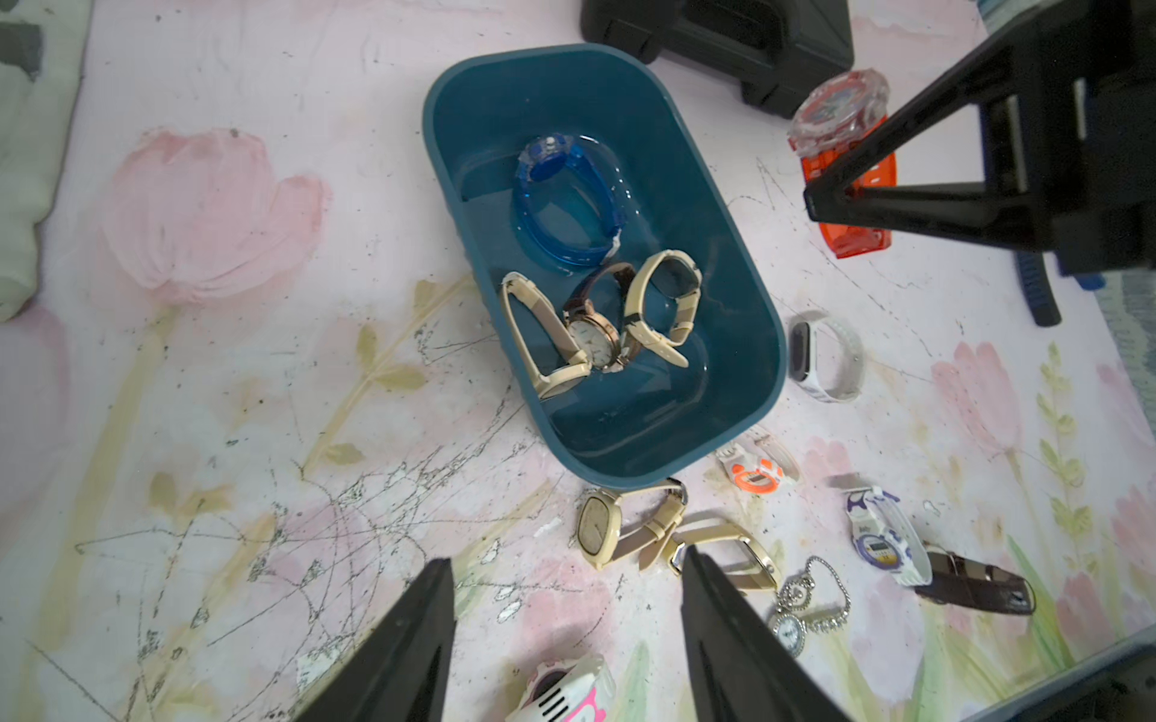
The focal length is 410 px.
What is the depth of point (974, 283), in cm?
41.5
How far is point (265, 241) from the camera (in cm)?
24.1
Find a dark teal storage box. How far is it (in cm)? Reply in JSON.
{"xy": [644, 419], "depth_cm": 27.7}
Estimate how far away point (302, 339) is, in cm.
23.5
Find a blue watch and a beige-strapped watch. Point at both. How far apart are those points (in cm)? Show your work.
Blue watch: pixel (551, 154), depth: about 27.1 cm
Beige-strapped watch: pixel (599, 520), depth: about 23.4 cm
Gap across the image: about 21.7 cm
Depth gap = 27.1 - 23.4 = 3.7 cm
Straight-line distance = sqrt(gap across the image^2 + depth gap^2) = sqrt(21.7^2 + 3.7^2) = 22.0 cm
